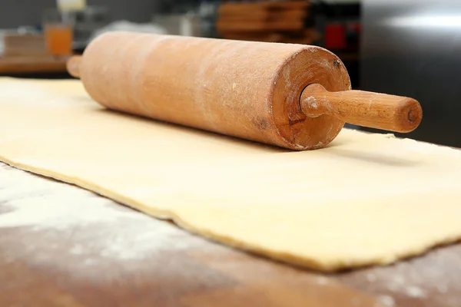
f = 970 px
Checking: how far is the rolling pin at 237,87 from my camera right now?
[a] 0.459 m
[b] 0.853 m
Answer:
b
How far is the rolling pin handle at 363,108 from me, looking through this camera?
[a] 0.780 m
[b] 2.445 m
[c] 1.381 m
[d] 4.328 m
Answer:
a
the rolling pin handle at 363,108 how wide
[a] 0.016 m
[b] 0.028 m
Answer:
b
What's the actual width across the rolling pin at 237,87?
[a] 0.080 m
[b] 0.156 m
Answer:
a
